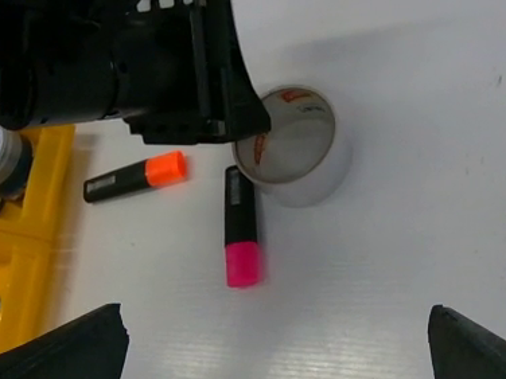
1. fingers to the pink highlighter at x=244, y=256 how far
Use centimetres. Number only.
26.5
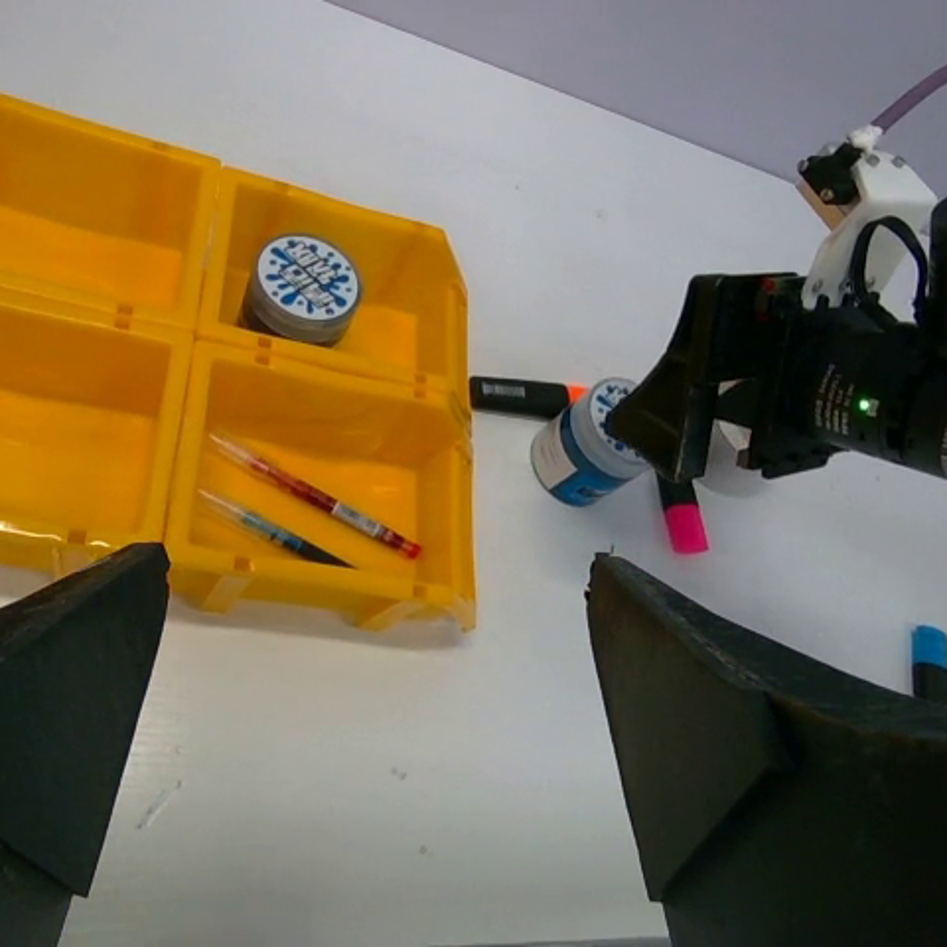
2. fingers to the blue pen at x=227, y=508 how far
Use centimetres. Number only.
29.8
